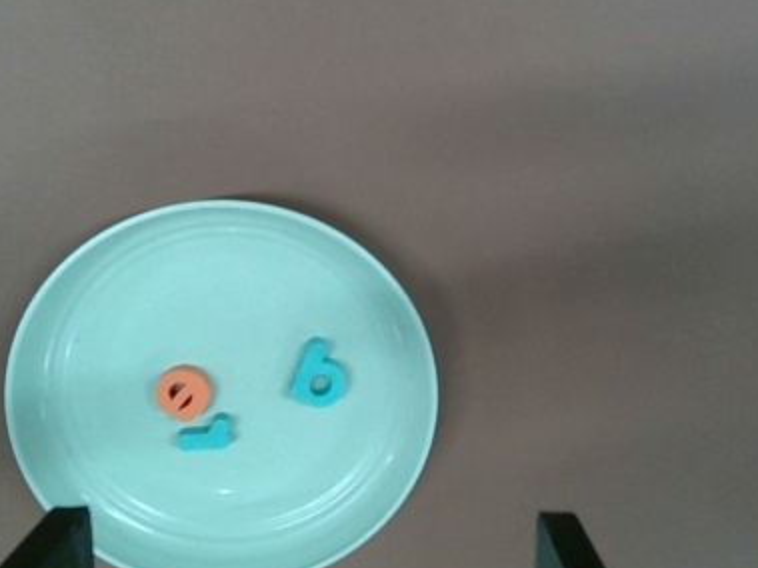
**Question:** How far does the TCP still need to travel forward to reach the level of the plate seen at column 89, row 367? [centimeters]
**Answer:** approximately 20.6 cm

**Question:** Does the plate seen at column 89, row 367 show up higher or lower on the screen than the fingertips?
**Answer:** higher

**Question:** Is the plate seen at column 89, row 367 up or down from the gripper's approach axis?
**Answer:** down

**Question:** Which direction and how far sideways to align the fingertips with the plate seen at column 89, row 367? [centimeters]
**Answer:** left: 12.3 cm

